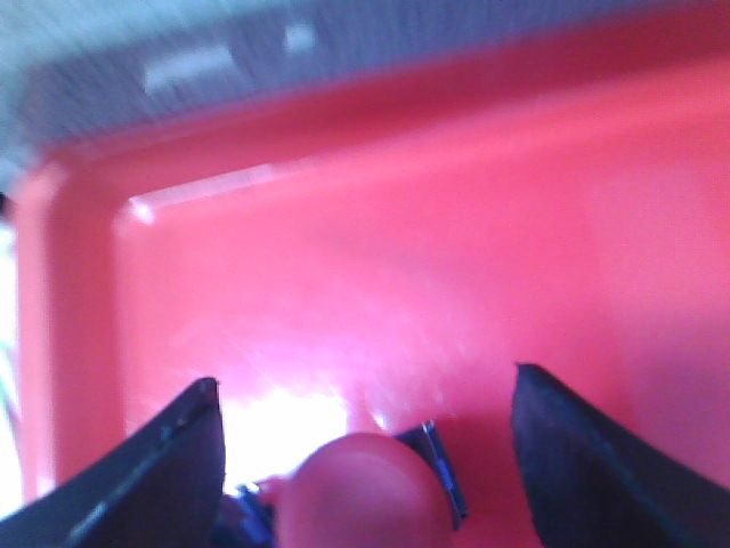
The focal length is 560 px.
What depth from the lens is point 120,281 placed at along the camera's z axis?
0.746ft

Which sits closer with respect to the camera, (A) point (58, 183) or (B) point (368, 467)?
(B) point (368, 467)

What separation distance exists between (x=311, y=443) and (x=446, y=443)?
1.89 inches

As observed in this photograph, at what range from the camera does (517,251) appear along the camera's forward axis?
0.692 feet

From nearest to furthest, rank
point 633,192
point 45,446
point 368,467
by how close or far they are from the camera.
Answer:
point 368,467 → point 45,446 → point 633,192

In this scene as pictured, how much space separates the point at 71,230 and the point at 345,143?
0.357 feet

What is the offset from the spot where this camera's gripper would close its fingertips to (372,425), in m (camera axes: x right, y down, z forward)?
(0.001, 0.027, 0.085)

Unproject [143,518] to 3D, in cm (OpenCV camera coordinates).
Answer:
(-2.9, 3.5, 7.6)

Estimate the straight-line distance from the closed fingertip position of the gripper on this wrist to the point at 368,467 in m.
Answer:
0.019

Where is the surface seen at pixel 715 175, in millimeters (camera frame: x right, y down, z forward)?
(128, -31, 205)

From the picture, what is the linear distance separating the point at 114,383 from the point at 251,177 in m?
0.094

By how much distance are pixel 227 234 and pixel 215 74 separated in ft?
0.241

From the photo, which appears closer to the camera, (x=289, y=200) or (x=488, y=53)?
(x=488, y=53)

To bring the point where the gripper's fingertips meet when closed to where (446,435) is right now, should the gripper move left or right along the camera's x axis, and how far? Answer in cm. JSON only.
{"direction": "right", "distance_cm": 2.7}

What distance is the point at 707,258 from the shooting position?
0.198 meters

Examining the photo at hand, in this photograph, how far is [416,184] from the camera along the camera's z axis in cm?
22.4

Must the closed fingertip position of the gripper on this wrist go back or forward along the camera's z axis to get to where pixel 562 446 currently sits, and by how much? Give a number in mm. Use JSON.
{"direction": "back", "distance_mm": 27}

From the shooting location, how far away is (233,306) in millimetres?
224

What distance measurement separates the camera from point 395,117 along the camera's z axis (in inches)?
8.23

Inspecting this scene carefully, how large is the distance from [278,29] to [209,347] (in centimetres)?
12.2

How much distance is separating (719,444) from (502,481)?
0.070 meters

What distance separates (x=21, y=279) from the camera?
0.671 feet

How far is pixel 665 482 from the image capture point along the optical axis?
0.235ft

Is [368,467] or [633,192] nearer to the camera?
[368,467]

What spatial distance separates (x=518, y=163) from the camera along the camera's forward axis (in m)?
0.220

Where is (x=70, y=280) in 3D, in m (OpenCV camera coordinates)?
(-0.108, 0.007, 0.209)

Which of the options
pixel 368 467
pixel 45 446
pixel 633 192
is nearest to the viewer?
pixel 368 467
